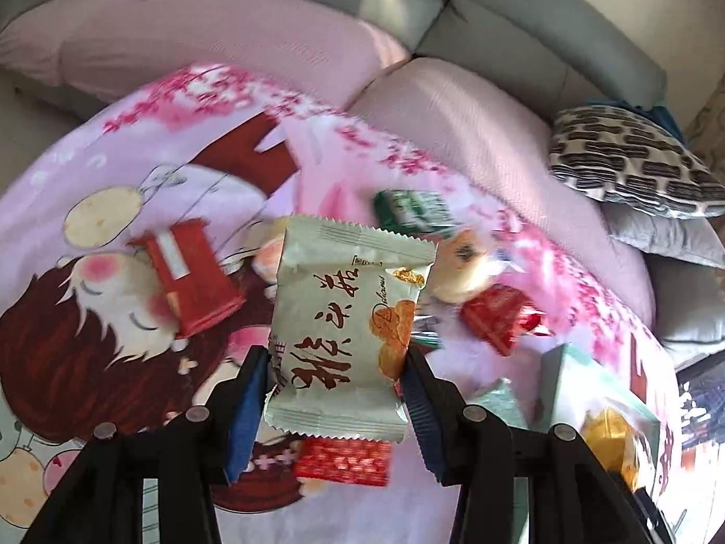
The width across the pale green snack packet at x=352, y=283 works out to 5.0 centimeters.
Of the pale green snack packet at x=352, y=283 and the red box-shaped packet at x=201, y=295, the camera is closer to the pale green snack packet.
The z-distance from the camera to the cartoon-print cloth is 15.2 centimeters.
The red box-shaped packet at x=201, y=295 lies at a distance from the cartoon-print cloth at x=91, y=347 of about 8.2 centimeters.
